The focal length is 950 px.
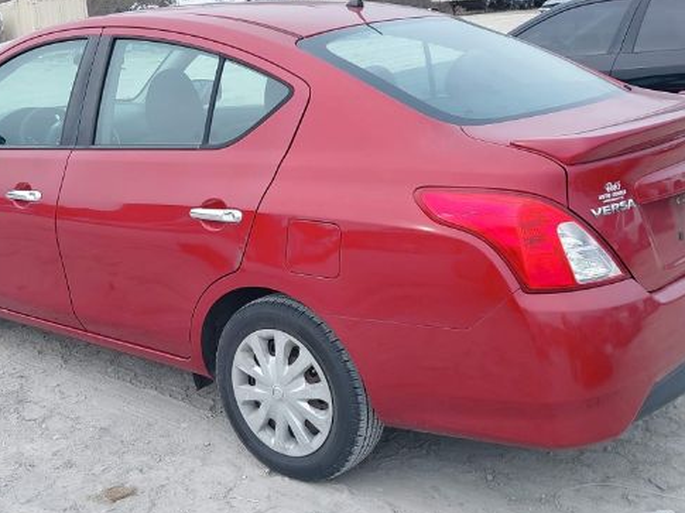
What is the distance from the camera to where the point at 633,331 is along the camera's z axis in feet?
9.58

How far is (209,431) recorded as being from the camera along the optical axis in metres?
3.99

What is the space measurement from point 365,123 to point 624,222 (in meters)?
0.88

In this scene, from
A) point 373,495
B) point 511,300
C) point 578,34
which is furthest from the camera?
point 578,34

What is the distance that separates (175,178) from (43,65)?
3.89 feet

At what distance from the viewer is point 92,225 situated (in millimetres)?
3849

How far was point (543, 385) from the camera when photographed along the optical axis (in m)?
2.88

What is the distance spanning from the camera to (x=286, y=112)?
340 cm

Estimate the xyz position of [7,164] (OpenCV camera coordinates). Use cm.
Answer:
(-153, -42, 423)

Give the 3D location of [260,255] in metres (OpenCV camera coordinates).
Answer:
(-0.29, 0.00, 3.32)

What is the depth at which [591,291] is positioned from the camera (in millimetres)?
2869

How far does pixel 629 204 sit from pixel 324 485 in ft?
4.79

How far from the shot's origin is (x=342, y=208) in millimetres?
3124

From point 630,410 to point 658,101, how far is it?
4.30 ft

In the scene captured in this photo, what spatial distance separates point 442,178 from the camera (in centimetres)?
299

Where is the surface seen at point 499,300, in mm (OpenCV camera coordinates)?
(459, 130, 2865)

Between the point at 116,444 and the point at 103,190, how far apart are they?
3.49 feet

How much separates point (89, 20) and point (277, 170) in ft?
4.81

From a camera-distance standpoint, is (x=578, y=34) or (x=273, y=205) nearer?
(x=273, y=205)

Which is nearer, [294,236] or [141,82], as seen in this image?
[294,236]

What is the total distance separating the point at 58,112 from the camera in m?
4.14

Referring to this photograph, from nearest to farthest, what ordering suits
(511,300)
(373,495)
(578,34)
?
(511,300) → (373,495) → (578,34)

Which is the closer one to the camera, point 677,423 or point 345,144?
point 345,144
